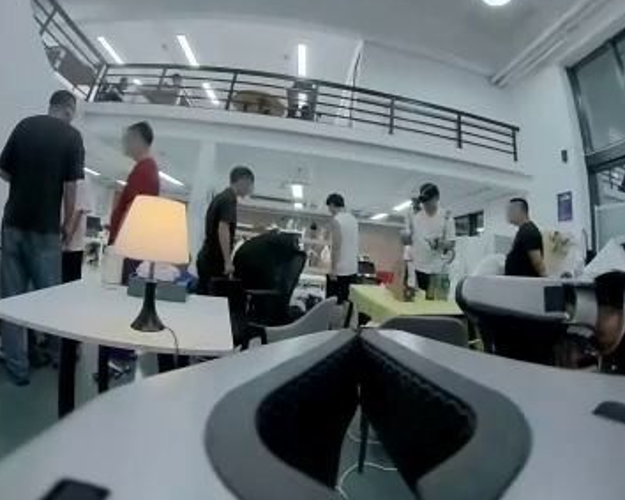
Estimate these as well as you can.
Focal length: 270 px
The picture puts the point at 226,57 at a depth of 4.22 m.
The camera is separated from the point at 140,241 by 0.63 m.
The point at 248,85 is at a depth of 3.70 m.
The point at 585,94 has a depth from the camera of 2.40 m.
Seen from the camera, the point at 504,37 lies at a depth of 3.02 m.
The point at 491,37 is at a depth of 3.11 m.
